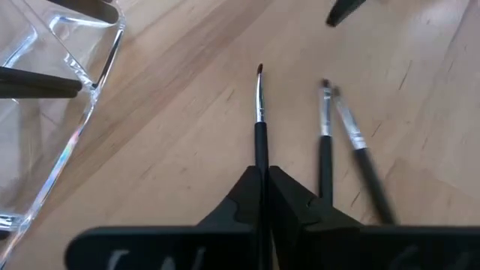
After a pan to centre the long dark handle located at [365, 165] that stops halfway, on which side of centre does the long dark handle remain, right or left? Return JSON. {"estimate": "right"}
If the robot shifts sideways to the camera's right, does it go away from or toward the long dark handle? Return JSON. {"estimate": "toward"}
